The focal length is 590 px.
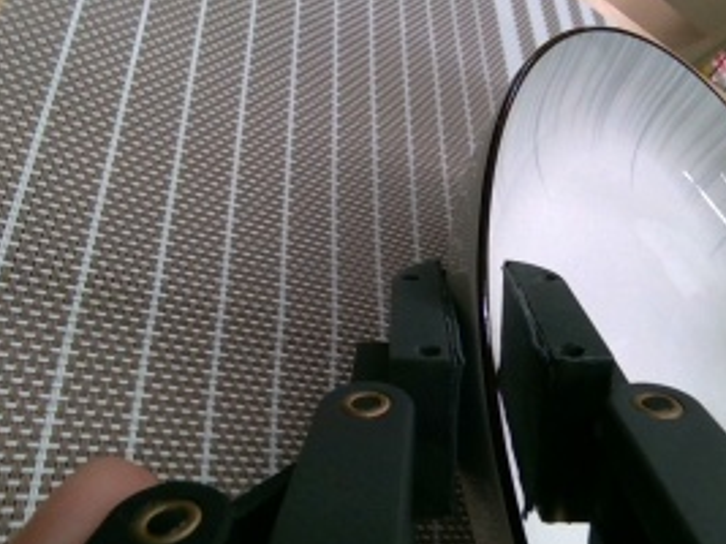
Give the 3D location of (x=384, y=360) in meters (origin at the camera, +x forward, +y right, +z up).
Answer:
(0.086, 0.003, -0.013)

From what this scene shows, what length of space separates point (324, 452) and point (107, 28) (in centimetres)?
11.7

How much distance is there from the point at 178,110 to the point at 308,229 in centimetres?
3.9

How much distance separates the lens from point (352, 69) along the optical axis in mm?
177

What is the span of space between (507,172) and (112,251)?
9.2 centimetres

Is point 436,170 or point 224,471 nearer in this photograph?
point 224,471

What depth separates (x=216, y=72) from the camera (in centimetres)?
14.9

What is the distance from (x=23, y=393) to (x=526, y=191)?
0.398 feet

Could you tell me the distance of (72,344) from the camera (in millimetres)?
106

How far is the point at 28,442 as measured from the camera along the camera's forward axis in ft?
0.32

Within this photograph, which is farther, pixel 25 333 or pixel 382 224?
pixel 382 224

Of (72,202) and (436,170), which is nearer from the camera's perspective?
(72,202)

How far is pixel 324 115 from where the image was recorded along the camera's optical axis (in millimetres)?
163

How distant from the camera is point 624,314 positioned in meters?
0.17

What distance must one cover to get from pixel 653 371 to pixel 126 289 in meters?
0.14

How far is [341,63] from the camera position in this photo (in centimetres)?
17.5

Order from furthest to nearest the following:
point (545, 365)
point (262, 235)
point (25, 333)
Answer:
1. point (262, 235)
2. point (25, 333)
3. point (545, 365)

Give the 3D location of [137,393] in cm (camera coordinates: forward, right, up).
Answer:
(10.8, -4.0, -2.1)

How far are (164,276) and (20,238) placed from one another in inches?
0.97

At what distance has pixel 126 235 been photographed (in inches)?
4.72

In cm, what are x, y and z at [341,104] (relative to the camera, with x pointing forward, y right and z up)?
(16.8, -0.6, 4.7)

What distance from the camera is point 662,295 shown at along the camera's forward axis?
175 mm

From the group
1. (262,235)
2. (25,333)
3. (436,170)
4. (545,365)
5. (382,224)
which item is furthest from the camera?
(436,170)
